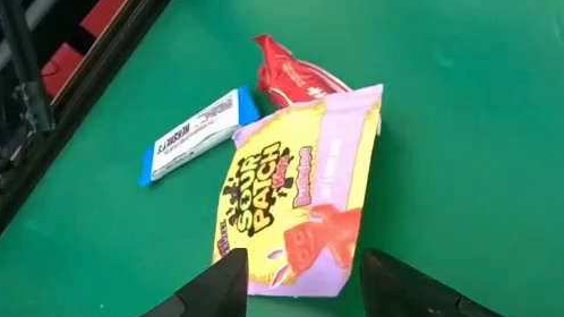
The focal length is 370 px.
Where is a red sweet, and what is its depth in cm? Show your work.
Pixel: (292, 74)
Edges: (275, 108), (304, 61)
Apparent span = √((304 - 275)² + (108 - 61)²) = 55 px
True span ≈ 2.5 cm
Depth = focal length × true span / apparent span = 370 × 2.5 / 55 = 16.8 cm
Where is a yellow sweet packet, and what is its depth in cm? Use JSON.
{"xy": [300, 200], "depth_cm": 13.0}
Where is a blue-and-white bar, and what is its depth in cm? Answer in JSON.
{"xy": [193, 135], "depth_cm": 21.4}
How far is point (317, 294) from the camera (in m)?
0.12
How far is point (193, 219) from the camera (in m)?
0.19
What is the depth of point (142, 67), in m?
0.34
